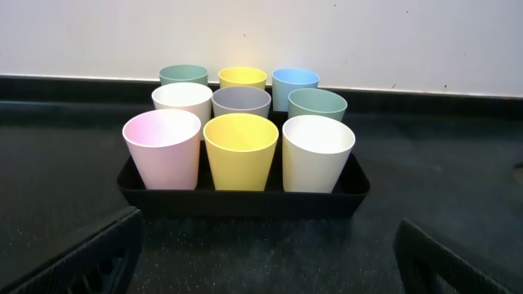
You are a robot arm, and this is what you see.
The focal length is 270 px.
### Set the gripper width for the white cup at pixel <318, 153>: how wide is it? Round it.
about 6 cm

### distance camera the pink cup at pixel <162, 149>
Round it.
about 24 cm

### What's the camera depth reading for the black tray at pixel <246, 201>? Round it.
about 26 cm

